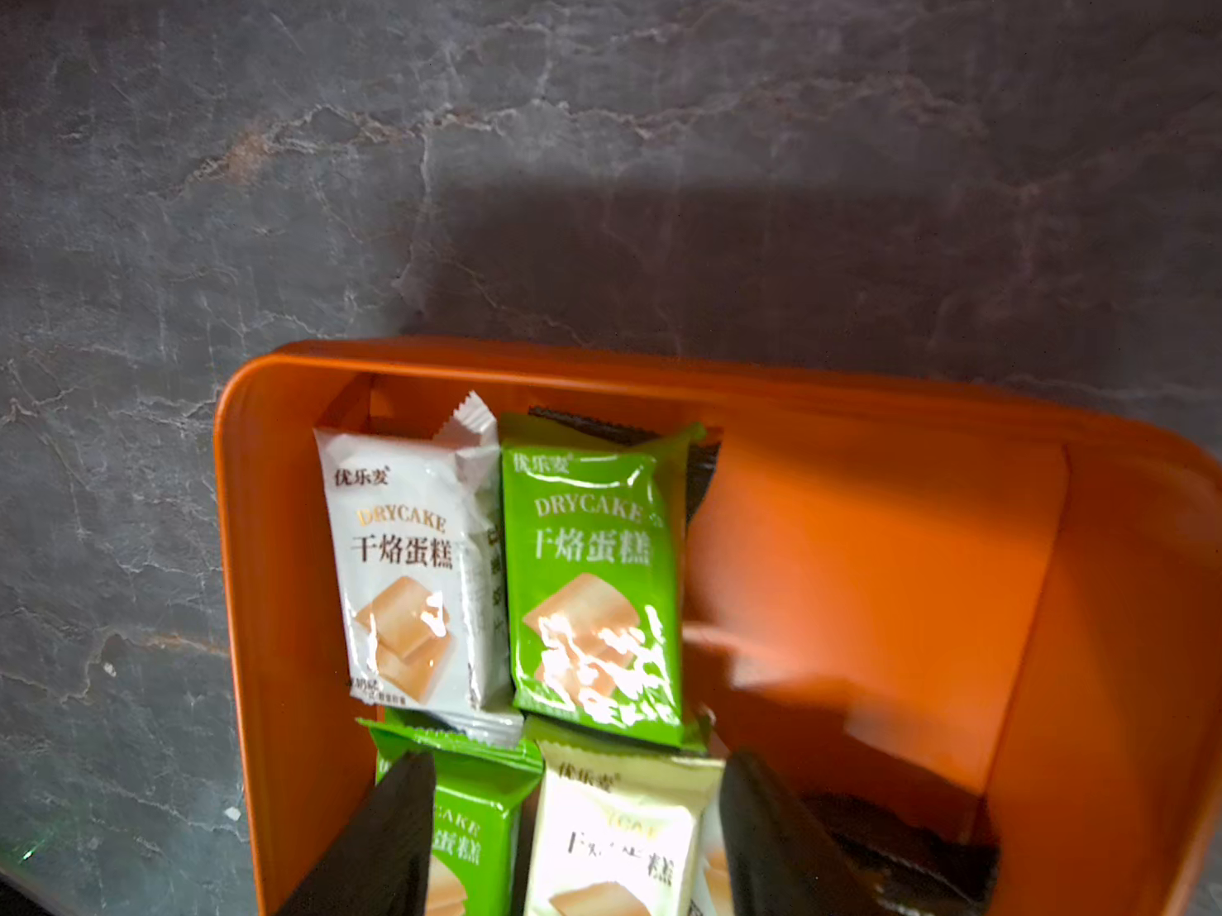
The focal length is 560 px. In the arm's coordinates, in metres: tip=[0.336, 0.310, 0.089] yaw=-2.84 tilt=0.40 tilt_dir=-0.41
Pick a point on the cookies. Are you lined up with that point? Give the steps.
Cookies: at (594, 577)
Spot straight below the gripper: (630, 653)
Offset right in the picture ≈ -0.009 m
Offset up in the picture ≈ 0.018 m
Picture right, in the arm's axes = (cos(yaw), sin(yaw)) = (cos(-2.84), sin(-2.84)) = (-0.955, -0.297)
Picture up, in the arm's axes = (-sin(yaw), cos(yaw)) = (0.297, -0.955)
Move = offset right × picture right + offset up × picture up = -0.009 × (-0.955, -0.297) + 0.018 × (0.297, -0.955) = (0.014, -0.015) m
Target = tip + move = (0.336, 0.310) + (0.014, -0.015) = (0.350, 0.295) m
Distance to move = √(0.014² + (-0.015)²) = 0.021 m
Lined up (within 0.02 m)? 0.021 ≥ 0.02, so no
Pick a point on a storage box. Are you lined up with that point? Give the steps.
Storage box: at (1126, 673)
Spot straight below the gripper: (630, 653)
Offset right in the picture ≈ 0.093 m
Offset up in the picture ≈ 0.016 m (as if seen from straight overhead; perspective puts the point's pixel below the landing spot)
Picture right, in the arm's axes = (cos(yaw), sin(yaw)) = (cos(-2.84), sin(-2.84)) = (-0.955, -0.297)
Picture up, in the arm's axes = (-sin(yaw), cos(yaw)) = (0.297, -0.955)
Move = offset right × picture right + offset up × picture up = 0.093 × (-0.955, -0.297) + 0.016 × (0.297, -0.955) = (-0.084, -0.043) m
Target = tip + move = (0.336, 0.310) + (-0.084, -0.043) = (0.252, 0.267) m
Distance to move = √((-0.084)² + (-0.043)²) = 0.094 m
Lined up (within 0.02 m)? 0.094 ≥ 0.02, so no
